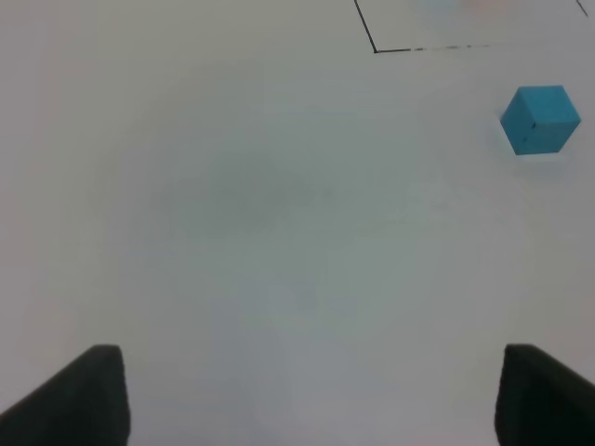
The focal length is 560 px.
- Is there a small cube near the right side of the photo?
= Yes, there is a small cube near the right side.
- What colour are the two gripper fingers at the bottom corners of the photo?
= The gripper fingers are black.
- How far is the point at (447, 43) from where the picture was taken, in inches?
= 20
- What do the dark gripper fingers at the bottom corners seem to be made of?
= Black plastic or rubber
- How far is the blue cube @ (541, 120) from me, looking through this camera, in inches?
= 16
- For the point at (448, 199) and the point at (33, 294), which is farther from the camera?
= point at (448, 199)
